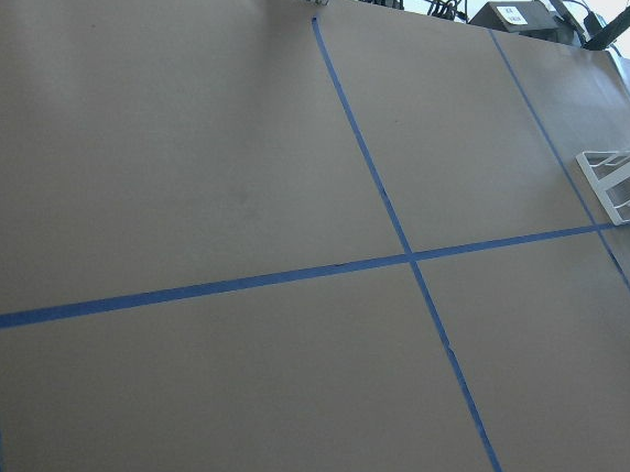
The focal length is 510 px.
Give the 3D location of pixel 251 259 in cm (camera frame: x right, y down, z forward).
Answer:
(-5.8, 2.1, 46.5)

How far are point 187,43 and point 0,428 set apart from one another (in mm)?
402

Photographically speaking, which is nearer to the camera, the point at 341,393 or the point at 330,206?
the point at 341,393

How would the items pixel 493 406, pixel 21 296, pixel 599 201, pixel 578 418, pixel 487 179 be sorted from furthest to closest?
pixel 599 201 → pixel 487 179 → pixel 578 418 → pixel 493 406 → pixel 21 296

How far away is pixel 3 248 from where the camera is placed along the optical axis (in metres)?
0.371

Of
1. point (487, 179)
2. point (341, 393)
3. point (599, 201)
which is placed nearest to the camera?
point (341, 393)

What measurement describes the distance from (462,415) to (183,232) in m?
0.317

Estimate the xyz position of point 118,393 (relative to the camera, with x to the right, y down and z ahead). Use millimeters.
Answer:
(-140, 112, 363)

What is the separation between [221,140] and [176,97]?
6.1 centimetres

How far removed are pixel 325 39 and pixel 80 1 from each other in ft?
0.964

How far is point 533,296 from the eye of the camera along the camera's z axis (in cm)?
63.3

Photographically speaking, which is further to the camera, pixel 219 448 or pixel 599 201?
pixel 599 201

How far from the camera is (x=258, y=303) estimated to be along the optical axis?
44.8cm

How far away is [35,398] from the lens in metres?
0.338

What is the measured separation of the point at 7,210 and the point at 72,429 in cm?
16.9

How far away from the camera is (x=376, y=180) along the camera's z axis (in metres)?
0.591

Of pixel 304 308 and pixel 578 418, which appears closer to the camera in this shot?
pixel 304 308

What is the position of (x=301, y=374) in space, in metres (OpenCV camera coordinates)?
(-0.012, 0.119, 0.437)

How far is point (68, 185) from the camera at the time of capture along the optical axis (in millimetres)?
415

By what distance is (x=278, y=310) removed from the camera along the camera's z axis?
0.454 metres

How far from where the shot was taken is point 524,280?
0.640 metres

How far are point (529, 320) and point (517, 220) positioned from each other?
14.7 centimetres

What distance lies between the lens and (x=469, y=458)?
48.0cm
